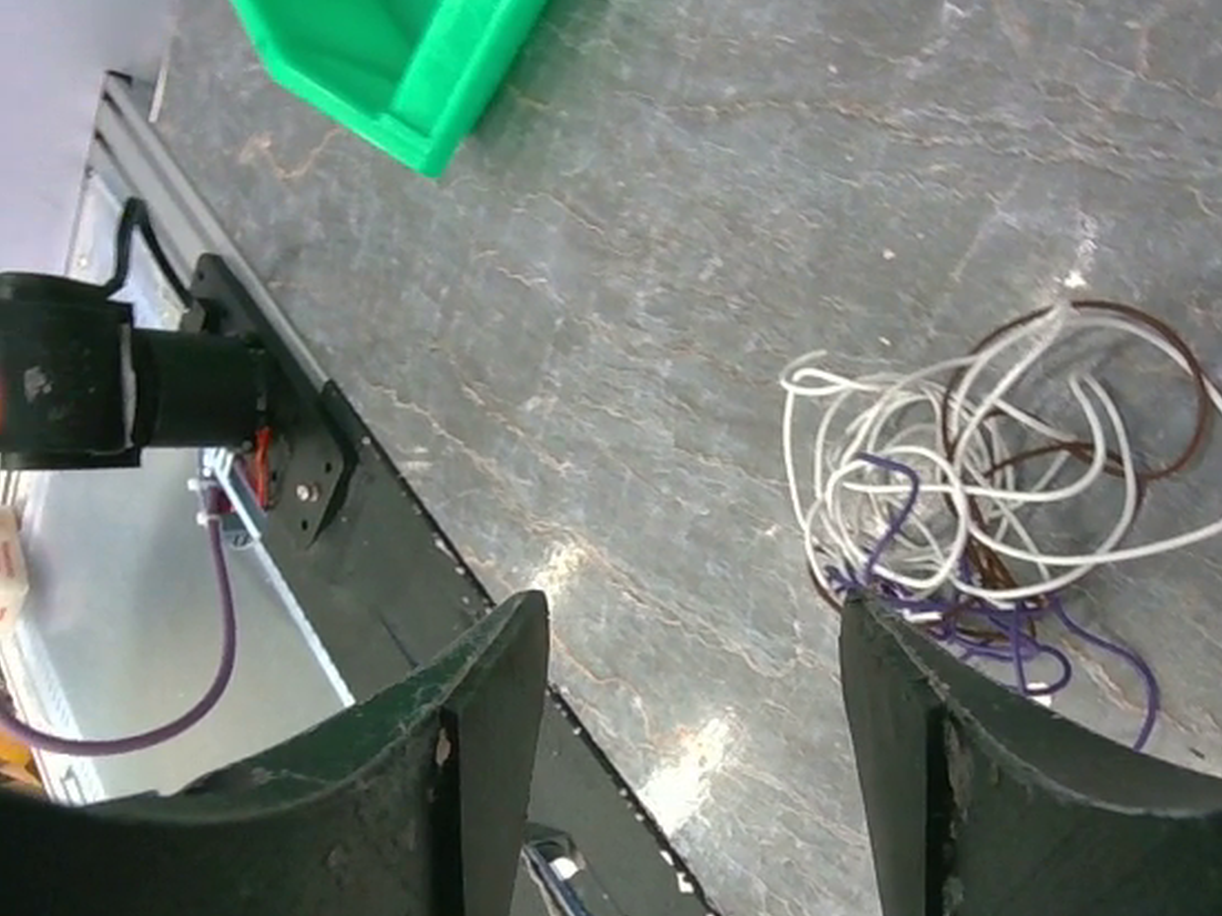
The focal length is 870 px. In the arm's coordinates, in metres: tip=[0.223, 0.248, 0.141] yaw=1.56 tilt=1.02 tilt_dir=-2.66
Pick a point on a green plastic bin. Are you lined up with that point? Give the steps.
Green plastic bin: pixel (380, 27)
Where the gripper would land if lowered vertically: (945, 558)
Error right in the image ≈ -0.262 m
Error up in the image ≈ 0.226 m
Image right, in the arm's axes = (cos(yaw), sin(yaw)) = (cos(1.56), sin(1.56)) = (0.011, 1.000)
Image up, in the arm's axes = (-sin(yaw), cos(yaw)) = (-1.000, 0.011)
Move = error right · image right + error up · image up = -0.262 · (0.011, 1.000) + 0.226 · (-1.000, 0.011) = (-0.229, -0.260) m
Target = tip + move = (0.223, 0.248) + (-0.229, -0.260) = (-0.006, -0.012) m
Distance to move = √((-0.229)² + (-0.260)²) = 0.346 m
Lined up (within 0.02 m)? 0.346 ≥ 0.02, so no
